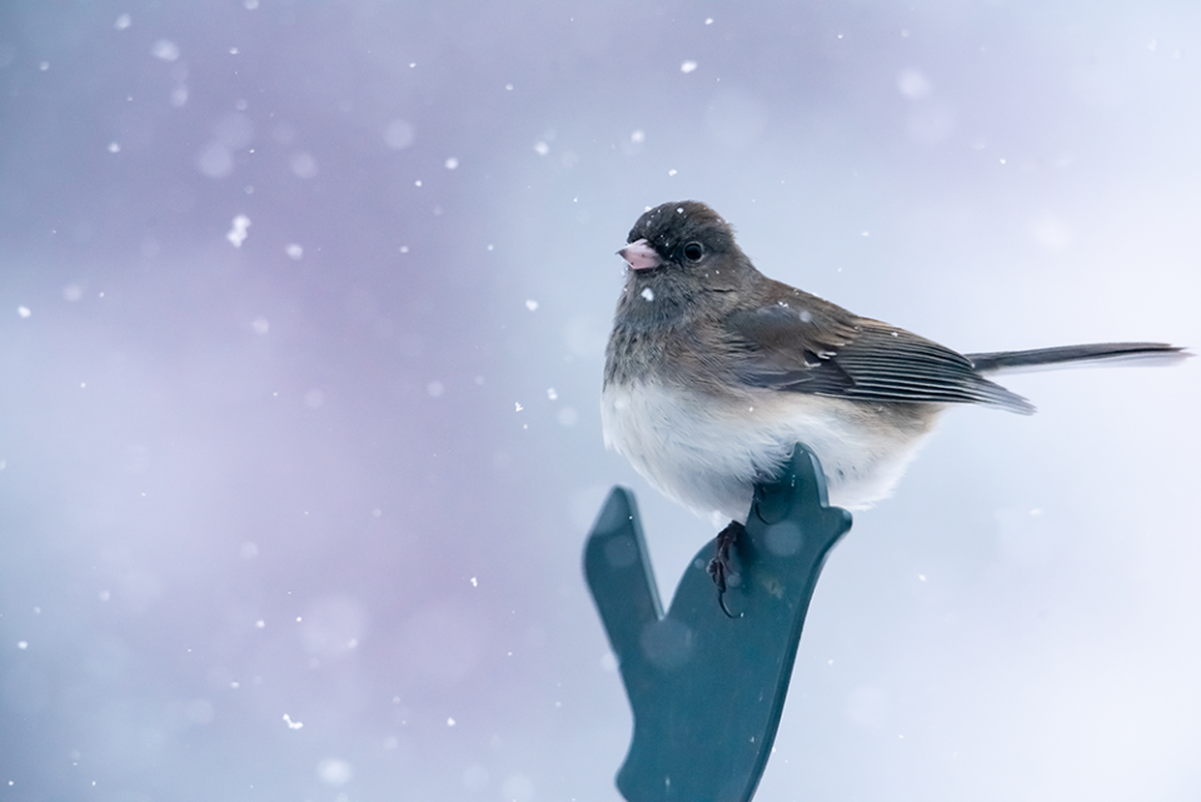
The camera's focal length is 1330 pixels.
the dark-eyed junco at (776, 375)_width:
72 mm.
